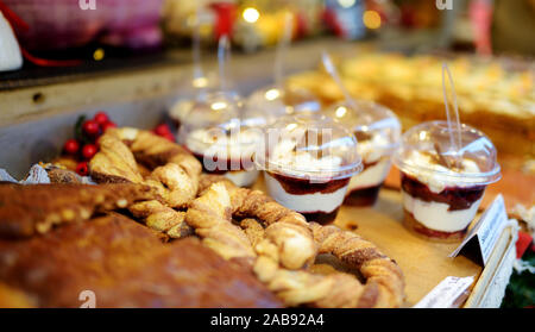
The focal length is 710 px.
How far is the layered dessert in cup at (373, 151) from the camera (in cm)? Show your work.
Opposite edges: (353, 99), (374, 204)
Actual span ≈ 10.0 cm
Apparent span = √((374 − 353)² + (204 − 99)²) = 107 px
Depth = focal length × actual span / apparent span = 710 × 10.0 / 107 = 66.4 cm
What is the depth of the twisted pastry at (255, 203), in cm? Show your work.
Opposite edges: (202, 175), (312, 262)
Actual span ≈ 10.2 cm
Apparent span = √((312 − 202)² + (262 − 175)²) = 140 px
Depth = focal length × actual span / apparent span = 710 × 10.2 / 140 = 51.7 cm
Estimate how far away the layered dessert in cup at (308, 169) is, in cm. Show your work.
Opposite edges: (261, 137), (349, 183)
Actual span ≈ 8.4 cm
Apparent span = √((349 − 261)² + (183 − 137)²) = 99 px
Depth = focal length × actual span / apparent span = 710 × 8.4 / 99 = 60.2 cm
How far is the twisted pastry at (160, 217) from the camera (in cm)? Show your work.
Opposite edges: (129, 207), (191, 232)
Actual span ≈ 5.1 cm
Apparent span = √((191 − 129)² + (232 − 207)²) = 67 px
Depth = focal length × actual span / apparent span = 710 × 5.1 / 67 = 54.0 cm
